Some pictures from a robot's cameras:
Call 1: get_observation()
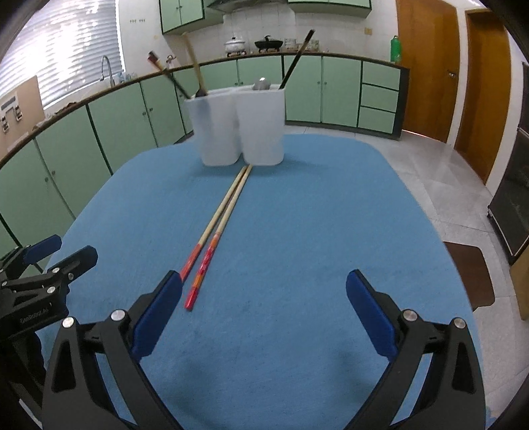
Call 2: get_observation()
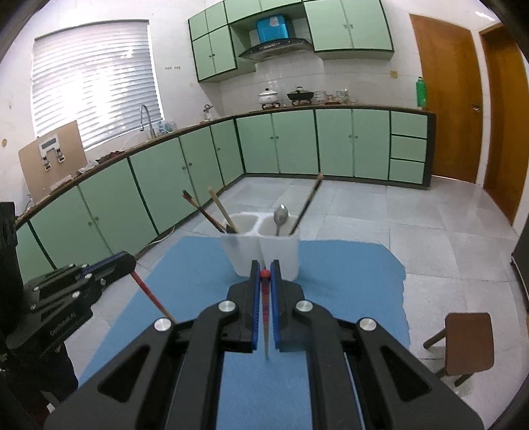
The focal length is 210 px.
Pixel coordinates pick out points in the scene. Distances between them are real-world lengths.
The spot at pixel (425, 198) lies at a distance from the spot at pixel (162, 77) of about 3.0m.
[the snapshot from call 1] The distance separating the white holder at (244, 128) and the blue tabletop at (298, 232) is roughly 0.2m.
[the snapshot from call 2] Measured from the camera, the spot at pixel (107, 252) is 1.1m away.
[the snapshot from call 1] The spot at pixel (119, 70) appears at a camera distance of 1.3m.
